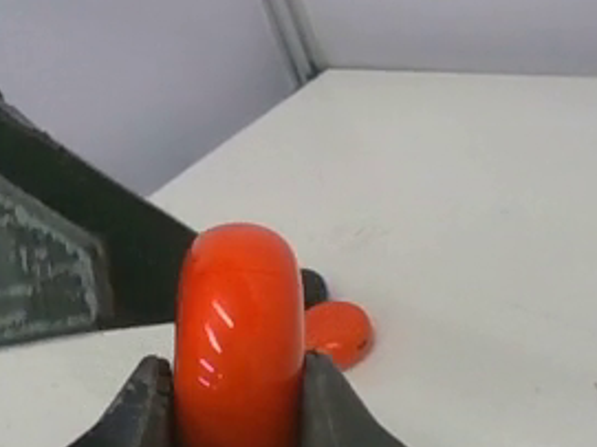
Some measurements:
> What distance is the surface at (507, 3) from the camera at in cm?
~72.1 cm
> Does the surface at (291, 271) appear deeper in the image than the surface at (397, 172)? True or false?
False
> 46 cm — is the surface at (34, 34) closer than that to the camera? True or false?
False
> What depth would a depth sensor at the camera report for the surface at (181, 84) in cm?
~87.5 cm
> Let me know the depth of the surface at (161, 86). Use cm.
~86.1 cm
